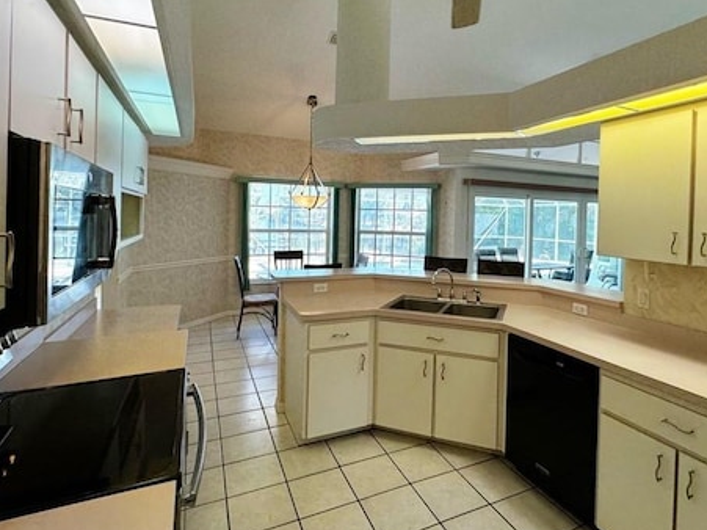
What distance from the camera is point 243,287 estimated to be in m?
5.47

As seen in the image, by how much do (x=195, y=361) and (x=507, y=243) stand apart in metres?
4.51

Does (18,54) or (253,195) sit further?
(253,195)

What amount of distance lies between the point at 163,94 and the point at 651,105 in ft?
9.23

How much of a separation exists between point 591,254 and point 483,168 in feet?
8.63

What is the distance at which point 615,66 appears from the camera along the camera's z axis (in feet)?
5.13

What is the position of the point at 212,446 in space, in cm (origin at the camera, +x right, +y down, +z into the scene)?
(-88, 115, 292)

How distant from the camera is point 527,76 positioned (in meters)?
4.03

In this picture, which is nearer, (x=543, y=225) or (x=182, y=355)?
(x=182, y=355)

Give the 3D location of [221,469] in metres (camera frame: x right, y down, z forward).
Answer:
(-0.75, 1.19, 2.68)

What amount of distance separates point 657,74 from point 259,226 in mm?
5696

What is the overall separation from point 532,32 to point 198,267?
4935mm

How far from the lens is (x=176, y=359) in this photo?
2020 millimetres

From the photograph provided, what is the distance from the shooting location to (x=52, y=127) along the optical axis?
1.34m

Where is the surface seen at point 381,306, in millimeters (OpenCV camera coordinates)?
(218, 278, 2943)

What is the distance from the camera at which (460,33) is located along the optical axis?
10.4 feet

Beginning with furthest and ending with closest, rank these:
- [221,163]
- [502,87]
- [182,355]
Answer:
[221,163], [502,87], [182,355]

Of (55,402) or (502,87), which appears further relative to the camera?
(502,87)

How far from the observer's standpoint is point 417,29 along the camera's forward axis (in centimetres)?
314

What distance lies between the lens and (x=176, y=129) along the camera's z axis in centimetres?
375

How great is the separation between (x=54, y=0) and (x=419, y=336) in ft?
7.77

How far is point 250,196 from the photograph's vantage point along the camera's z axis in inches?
249

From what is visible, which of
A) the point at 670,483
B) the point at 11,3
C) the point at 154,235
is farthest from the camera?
the point at 154,235
